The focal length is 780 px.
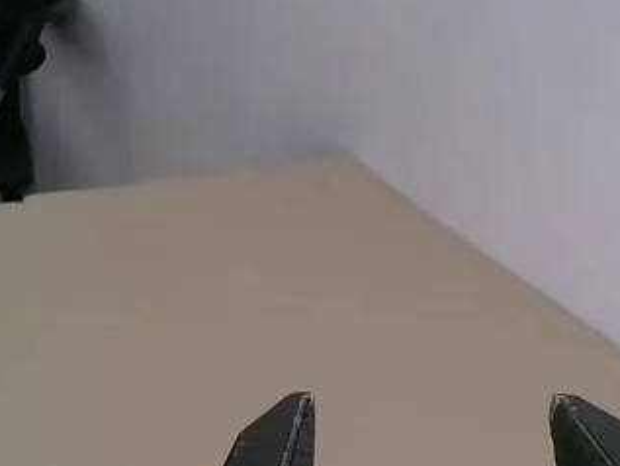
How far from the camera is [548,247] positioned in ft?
2.336

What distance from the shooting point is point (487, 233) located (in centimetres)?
76.4

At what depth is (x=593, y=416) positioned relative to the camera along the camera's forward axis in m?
0.089

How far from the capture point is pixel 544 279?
2.366 ft

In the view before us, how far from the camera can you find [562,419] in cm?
9.5

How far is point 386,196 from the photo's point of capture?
858 millimetres

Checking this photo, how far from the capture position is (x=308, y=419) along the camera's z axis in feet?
0.298

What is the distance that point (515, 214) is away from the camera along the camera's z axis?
737 mm

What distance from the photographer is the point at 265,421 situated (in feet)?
0.292
